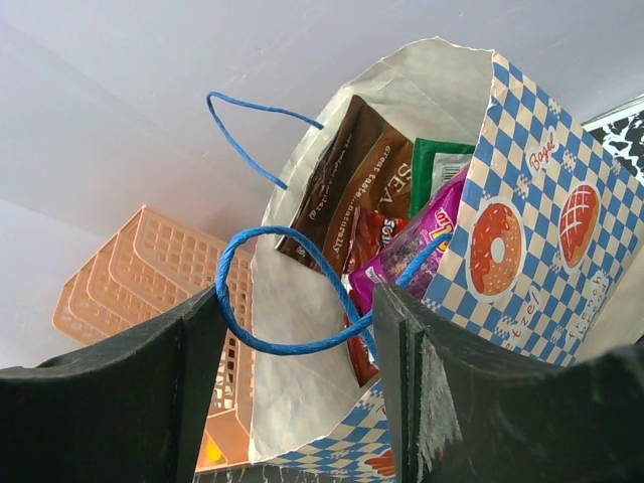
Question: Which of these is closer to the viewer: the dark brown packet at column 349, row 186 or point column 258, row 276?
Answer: point column 258, row 276

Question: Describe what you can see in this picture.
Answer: Two dark gripper fingers reach in from the bottom of the view, by a blue cord handle on an open paper bag. The bag has a blue-and-white checked side with round food-like pictures, and it holds several shiny packets in brown, red, green and pink. A peach-coloured plastic basket with holes in it stands to the left, against a plain pale background.

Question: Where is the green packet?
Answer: It is inside the paper bag, next to the pink packet.

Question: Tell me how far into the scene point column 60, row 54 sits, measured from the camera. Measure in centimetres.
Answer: 45.8

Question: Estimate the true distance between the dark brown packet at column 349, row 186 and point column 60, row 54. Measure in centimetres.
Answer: 37.7

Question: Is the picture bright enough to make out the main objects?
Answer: Yes, the scene is well lit and the main objects are easy to make out.

